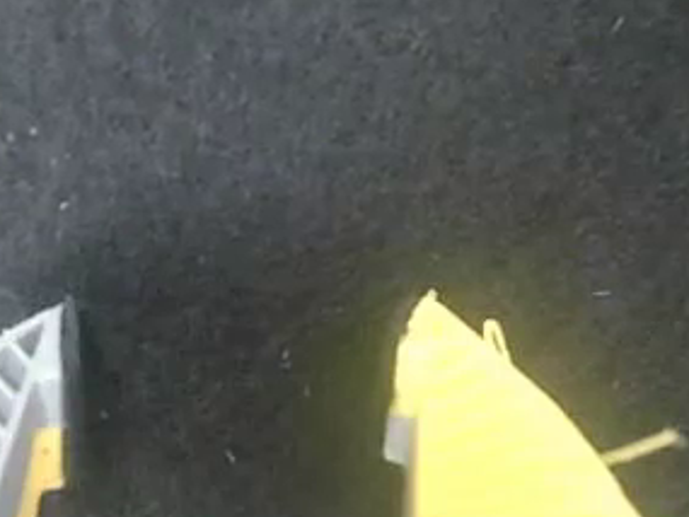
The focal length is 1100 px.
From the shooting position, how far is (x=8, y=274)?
0.444 feet

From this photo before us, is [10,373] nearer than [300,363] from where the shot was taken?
Yes

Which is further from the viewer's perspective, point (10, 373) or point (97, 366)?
point (97, 366)

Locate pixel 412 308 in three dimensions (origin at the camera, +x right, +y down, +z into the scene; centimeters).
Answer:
(0.9, 0.6, 14.5)

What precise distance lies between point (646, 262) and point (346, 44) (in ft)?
0.158

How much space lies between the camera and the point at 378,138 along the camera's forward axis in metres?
0.139

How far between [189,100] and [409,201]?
31mm

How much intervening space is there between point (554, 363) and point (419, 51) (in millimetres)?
45

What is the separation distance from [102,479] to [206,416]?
1.6 centimetres

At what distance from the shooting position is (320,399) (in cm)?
14.6

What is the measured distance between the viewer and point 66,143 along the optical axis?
133 millimetres

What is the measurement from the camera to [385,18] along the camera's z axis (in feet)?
0.446

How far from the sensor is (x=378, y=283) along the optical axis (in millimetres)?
144

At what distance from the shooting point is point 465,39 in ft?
0.454

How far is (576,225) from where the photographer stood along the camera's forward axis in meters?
0.146

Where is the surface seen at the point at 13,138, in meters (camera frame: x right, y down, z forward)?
(-0.041, -0.015, 0.132)

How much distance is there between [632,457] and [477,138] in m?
0.049

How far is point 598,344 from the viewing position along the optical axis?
15.1cm

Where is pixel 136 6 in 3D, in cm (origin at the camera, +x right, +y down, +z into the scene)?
(-2.5, -3.1, 13.0)

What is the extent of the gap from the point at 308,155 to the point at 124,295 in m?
0.029
